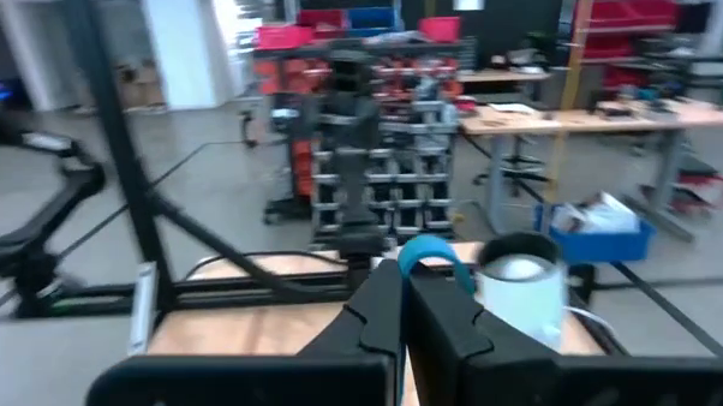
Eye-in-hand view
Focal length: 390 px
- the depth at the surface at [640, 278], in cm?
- It's roughly 211.7 cm from the lens.
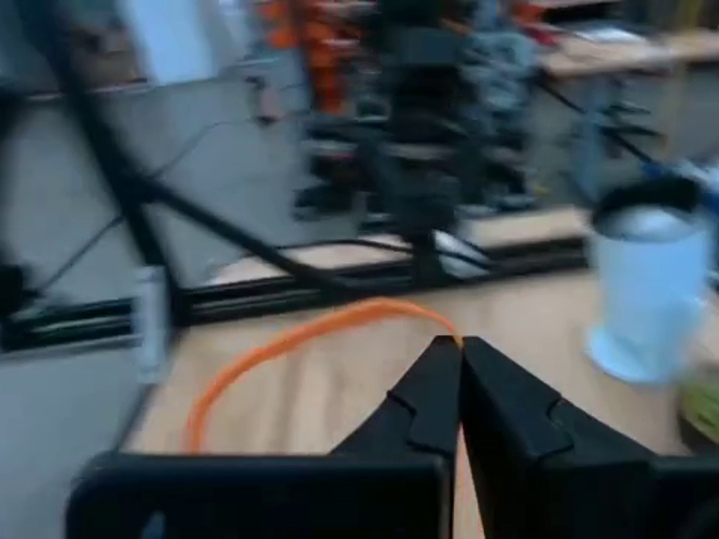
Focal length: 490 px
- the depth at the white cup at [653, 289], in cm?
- It's roughly 41.6 cm from the lens.
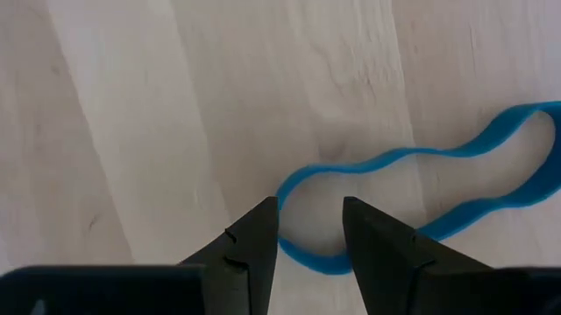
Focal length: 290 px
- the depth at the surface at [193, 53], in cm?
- It's roughly 11.8 cm from the lens.
